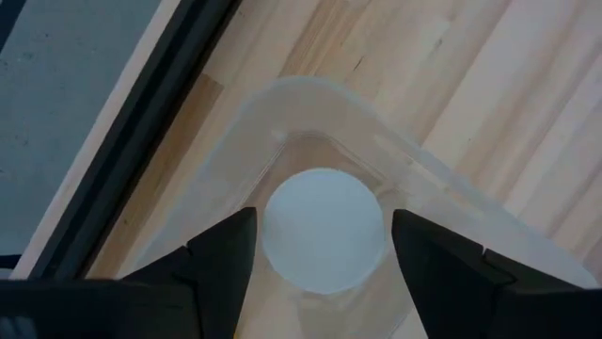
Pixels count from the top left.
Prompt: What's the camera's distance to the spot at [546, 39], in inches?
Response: 6.4in

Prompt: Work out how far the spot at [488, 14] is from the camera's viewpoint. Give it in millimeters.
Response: 163mm

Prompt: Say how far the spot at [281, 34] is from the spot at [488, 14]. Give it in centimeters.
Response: 11.3cm

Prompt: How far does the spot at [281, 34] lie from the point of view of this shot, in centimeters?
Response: 17.0cm

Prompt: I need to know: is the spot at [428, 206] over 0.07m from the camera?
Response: yes

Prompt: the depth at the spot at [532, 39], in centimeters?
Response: 16.3cm

